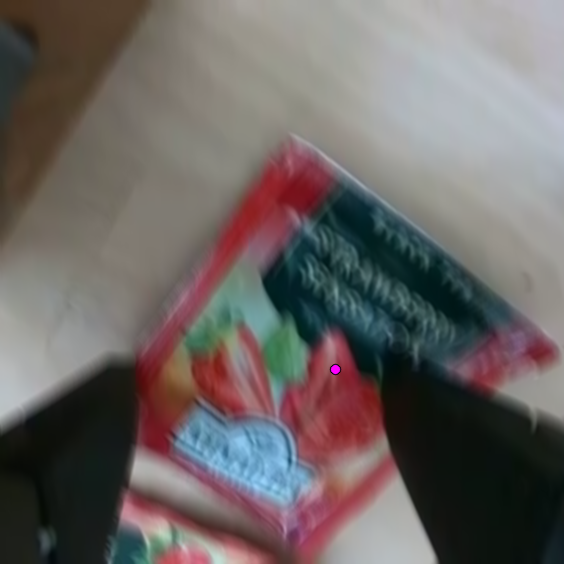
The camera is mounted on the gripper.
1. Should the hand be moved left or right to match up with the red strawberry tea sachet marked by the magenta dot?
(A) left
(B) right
(B)
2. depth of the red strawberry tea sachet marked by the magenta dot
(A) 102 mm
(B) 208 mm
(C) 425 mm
(A)
